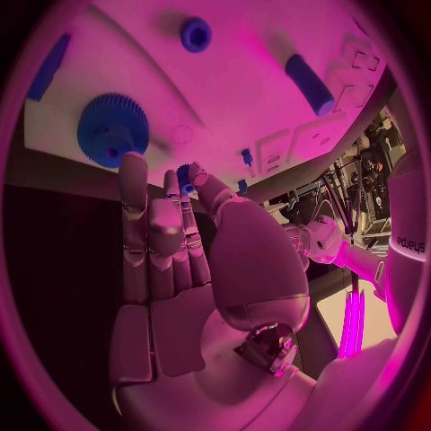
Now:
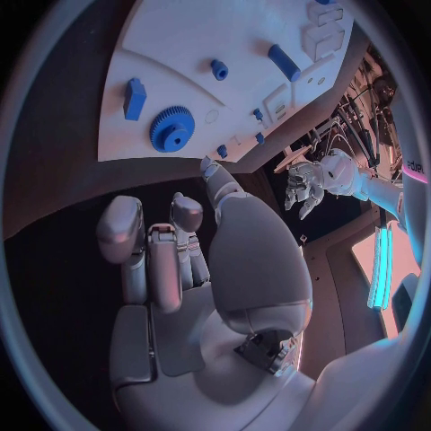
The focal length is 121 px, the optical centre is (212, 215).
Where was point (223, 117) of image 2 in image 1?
[199, 142]
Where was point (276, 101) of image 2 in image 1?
[272, 147]
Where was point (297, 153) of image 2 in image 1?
[273, 208]
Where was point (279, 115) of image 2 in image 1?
[271, 166]
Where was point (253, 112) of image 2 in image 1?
[242, 152]
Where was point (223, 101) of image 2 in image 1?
[200, 112]
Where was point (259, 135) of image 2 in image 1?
[242, 182]
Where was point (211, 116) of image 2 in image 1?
[180, 134]
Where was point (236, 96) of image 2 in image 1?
[223, 115]
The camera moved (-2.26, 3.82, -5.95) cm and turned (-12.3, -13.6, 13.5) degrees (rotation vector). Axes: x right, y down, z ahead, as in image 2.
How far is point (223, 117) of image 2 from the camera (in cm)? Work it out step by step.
Match in image 1: (199, 142)
Lens distortion: too large to triangulate
Depth ~ 17.3 cm
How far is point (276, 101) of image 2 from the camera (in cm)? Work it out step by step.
Match in image 1: (272, 147)
Lens distortion: too large to triangulate
Depth ~ 16.9 cm
